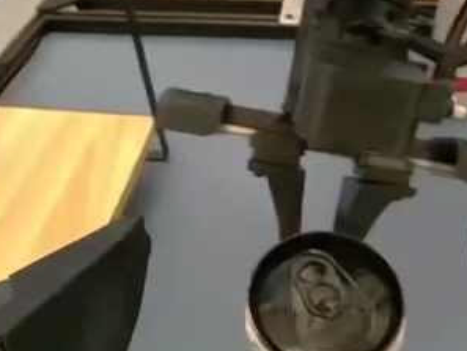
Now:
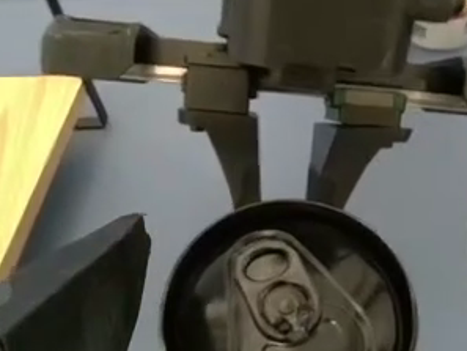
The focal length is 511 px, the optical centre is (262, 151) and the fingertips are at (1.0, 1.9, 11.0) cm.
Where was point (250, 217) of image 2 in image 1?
[303, 241]
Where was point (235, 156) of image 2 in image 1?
[285, 196]
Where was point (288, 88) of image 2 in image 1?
[328, 151]
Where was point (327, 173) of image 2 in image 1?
[353, 215]
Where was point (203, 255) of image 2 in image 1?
[273, 261]
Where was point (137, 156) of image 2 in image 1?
[195, 185]
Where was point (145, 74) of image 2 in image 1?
[222, 130]
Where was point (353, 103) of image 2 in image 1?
[374, 164]
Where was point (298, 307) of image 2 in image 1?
[332, 298]
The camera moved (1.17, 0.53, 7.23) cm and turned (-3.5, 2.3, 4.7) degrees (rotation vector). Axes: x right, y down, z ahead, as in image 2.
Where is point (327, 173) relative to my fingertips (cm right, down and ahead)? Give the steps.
Same point in image 1: (353, 215)
Lens distortion: small
Corrected for the turn = (353, 215) rotated by (3.5, -2.3, -4.7) degrees = (335, 176)
Parallax in x = 335 - 327 = 8 px, too small to triangulate
Depth by eye ≈ 20.1 cm
Right of the camera = (x - centre x) · depth / focal length = (327 - 262) · 20.1 / 511 = 2.6 cm
Down from the camera = (y - centre y) · depth / focal length = (173 - 151) · 20.1 / 511 = 0.9 cm
From the fingertips = (right, down, depth) - fingertips = (2.6, 0.9, 20.1) - (1.0, 1.9, 11.0) = (1.6, -1.0, 9.1) cm
If I closed now, would that point be between the fingertips? no
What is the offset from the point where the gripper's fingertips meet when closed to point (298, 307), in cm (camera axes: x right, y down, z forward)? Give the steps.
Same point in image 1: (332, 298)
Lens distortion: small
Corrected for the turn = (332, 298) rotated by (3.5, -2.3, -4.7) degrees = (321, 259)
Parallax in y = 259 - 307 = -48 px
Pixels from centre = 259 - 151 = 108 px
Depth = (focal length · move down - pixels from centre · move ahead) / parallax = (511 · 0.53 - 108 · 7.23) / (-48) = (270.83 - 780.84) / (-48) = -510.01 / (-48) = 10.6 cm
Right of the camera = (x - centre x) · depth / focal length = (298 - 262) · 10.6 / 511 = 0.7 cm
Down from the camera = (y - centre y) · depth / focal length = (307 - 151) · 10.6 / 511 = 3.2 cm
From the fingertips = (right, down, depth) - fingertips = (0.7, 3.2, 10.6) - (1.0, 1.9, 11.0) = (-0.3, 1.3, -0.4) cm
If I closed now, would that point be between the fingertips? maybe
